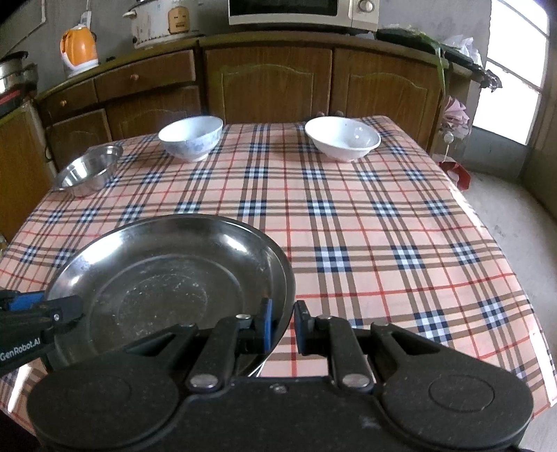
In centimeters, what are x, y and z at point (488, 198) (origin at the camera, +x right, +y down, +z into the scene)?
(128.2, -27.8, 119.1)

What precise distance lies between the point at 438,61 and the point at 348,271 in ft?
2.37

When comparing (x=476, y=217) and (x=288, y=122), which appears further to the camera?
(x=288, y=122)

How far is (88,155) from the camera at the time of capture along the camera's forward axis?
1.451 ft

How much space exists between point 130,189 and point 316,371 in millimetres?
427

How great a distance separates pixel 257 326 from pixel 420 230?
324 millimetres

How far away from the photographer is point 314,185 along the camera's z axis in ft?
1.36

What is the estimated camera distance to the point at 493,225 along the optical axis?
1021 millimetres

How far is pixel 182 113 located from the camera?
2.363ft

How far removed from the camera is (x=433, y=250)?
0.31 metres

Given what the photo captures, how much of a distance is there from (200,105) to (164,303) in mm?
729

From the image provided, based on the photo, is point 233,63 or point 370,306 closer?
point 370,306

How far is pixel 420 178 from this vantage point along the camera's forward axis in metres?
0.43

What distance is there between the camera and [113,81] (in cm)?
58.5

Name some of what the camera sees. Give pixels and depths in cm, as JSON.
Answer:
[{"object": "steel plate", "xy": [167, 285], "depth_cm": 19.4}]

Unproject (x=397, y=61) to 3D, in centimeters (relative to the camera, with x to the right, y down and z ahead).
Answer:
(35.0, -54.0, 56.5)

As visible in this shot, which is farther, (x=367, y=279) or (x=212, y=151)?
(x=212, y=151)

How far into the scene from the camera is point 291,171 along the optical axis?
17.64 inches
